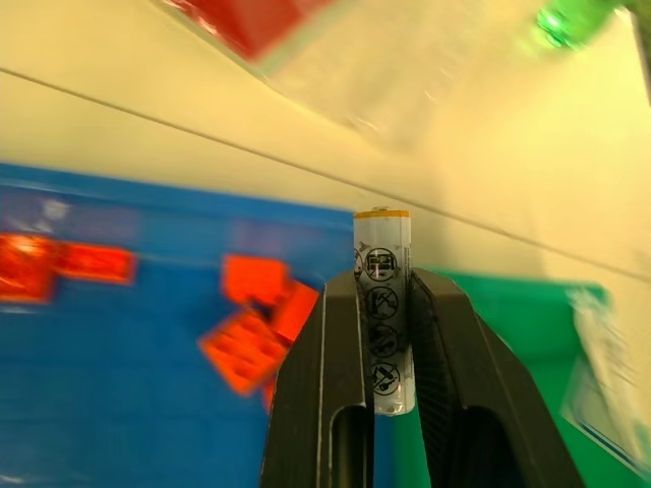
Prompt: Please work out how wide the orange brick seen at x=245, y=351 is.
Response: 1.3 in

Prompt: I want to know how far the battery seen at x=382, y=229 is from the orange brick seen at x=245, y=351.
Response: 5.6 in

Prompt: Which would the camera see as farther away: the battery seen at x=382, y=229 or the orange brick seen at x=245, y=351?
Response: the orange brick

